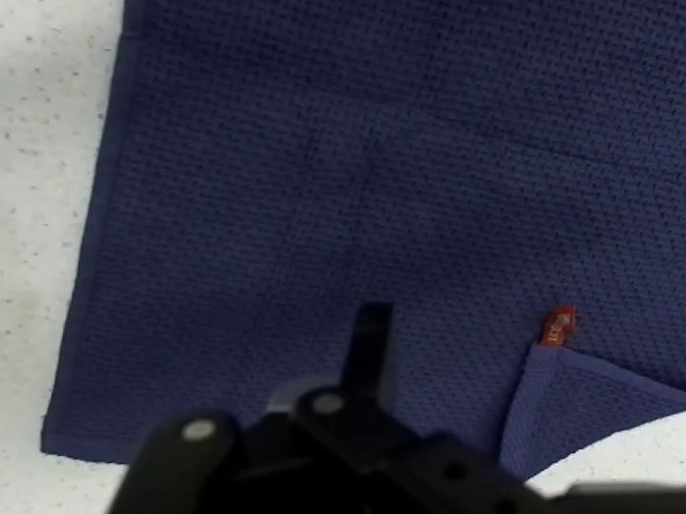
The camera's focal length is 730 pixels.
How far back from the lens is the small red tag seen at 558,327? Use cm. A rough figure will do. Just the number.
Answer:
33
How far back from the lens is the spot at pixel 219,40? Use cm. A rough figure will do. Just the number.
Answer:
27
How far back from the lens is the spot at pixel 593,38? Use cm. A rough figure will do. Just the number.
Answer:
26
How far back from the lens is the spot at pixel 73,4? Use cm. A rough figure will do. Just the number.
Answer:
26
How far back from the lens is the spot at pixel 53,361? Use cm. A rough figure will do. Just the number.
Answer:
35
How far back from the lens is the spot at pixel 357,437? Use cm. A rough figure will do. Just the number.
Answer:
11
